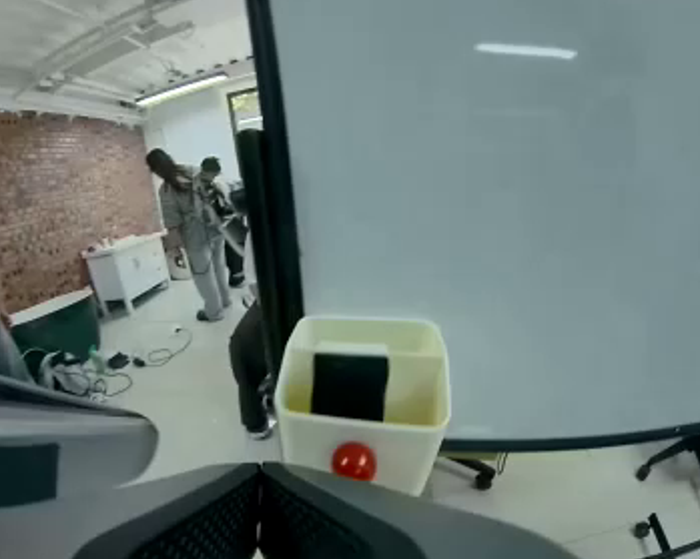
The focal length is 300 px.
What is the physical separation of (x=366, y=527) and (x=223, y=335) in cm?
246.2

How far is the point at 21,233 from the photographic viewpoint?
6.064ft

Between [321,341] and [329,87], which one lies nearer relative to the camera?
[329,87]

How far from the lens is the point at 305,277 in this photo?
25.6 centimetres

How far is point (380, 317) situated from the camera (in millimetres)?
265

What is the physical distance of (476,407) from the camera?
0.289m

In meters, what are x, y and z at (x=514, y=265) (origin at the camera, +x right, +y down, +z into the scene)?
(0.133, -0.013, 0.247)

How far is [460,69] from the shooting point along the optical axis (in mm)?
212

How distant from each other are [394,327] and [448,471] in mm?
1277

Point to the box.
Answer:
[414,401]

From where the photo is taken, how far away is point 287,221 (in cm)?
24.0

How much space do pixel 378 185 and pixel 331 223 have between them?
4.6cm

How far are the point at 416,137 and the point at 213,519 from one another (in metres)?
0.254

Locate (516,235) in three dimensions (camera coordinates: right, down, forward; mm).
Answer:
(132, -36, 240)

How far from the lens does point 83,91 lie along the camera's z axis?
243.0 cm

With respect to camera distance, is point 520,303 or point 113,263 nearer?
point 520,303

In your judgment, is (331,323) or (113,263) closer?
(331,323)

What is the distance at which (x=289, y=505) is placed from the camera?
7.5 centimetres
